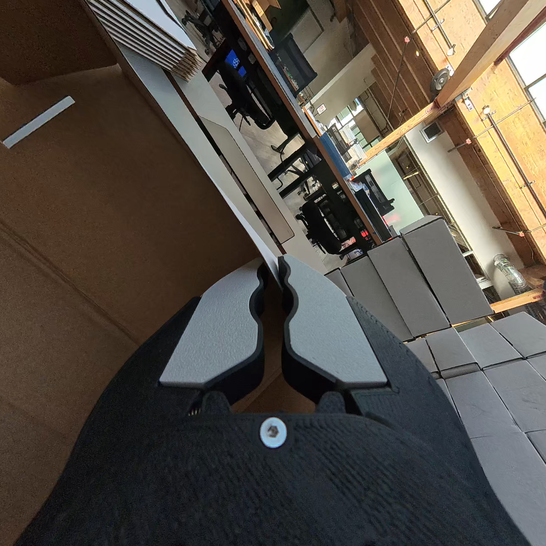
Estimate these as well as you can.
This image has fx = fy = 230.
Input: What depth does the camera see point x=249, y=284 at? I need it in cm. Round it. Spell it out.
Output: Ten centimetres
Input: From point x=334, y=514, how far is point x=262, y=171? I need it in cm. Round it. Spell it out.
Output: Fifty-five centimetres
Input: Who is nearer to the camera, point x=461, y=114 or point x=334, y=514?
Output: Point x=334, y=514
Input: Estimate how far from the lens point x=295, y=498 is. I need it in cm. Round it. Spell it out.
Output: Four centimetres
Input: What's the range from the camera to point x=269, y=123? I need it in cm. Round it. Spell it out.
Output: Two hundred twenty-four centimetres
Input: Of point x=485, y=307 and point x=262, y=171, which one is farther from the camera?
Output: Point x=262, y=171
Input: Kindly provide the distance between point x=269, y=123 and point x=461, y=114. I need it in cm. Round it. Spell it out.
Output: Five hundred fourteen centimetres
